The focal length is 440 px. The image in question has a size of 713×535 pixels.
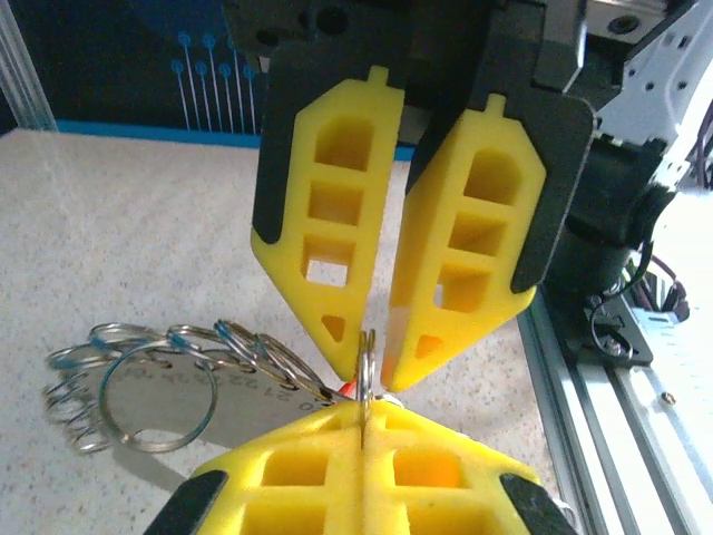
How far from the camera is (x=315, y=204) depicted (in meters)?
0.091

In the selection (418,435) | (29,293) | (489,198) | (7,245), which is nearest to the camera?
(418,435)

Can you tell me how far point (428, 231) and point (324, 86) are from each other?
35mm

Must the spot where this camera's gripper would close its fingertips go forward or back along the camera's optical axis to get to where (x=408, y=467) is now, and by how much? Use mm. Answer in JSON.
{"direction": "back", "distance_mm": 22}

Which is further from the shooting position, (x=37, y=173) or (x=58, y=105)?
(x=58, y=105)

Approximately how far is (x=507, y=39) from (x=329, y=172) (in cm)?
4.1

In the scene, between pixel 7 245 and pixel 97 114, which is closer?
pixel 7 245

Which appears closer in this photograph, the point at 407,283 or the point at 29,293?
the point at 407,283

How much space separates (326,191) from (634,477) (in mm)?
301

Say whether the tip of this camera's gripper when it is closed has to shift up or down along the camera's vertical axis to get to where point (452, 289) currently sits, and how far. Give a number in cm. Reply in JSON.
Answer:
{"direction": "up", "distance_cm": 2.9}

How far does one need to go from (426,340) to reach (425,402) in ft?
0.769

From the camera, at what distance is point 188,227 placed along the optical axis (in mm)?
471

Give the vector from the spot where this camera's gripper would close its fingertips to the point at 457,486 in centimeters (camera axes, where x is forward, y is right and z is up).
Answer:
(-2.5, 1.5, 0.0)

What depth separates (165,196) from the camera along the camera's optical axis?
519 mm

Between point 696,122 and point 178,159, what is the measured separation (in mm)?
570

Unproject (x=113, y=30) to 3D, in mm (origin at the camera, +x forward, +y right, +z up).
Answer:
(619, -351, 341)

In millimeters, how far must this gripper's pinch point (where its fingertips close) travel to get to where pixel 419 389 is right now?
238

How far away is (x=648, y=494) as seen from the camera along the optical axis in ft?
0.873

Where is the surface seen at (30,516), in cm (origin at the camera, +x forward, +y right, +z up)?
(24.3, -18.4, -14.1)

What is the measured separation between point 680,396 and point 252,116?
2.077 feet

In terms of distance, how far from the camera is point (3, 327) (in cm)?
35.0

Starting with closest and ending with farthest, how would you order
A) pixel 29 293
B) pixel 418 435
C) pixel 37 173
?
pixel 418 435
pixel 29 293
pixel 37 173

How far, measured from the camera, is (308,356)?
0.341 m

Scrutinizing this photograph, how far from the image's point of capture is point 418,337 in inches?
3.62

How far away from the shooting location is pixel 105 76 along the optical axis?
0.662 meters

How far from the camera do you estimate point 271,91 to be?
0.081m

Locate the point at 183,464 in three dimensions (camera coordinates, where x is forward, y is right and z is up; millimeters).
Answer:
(269, -108, -123)
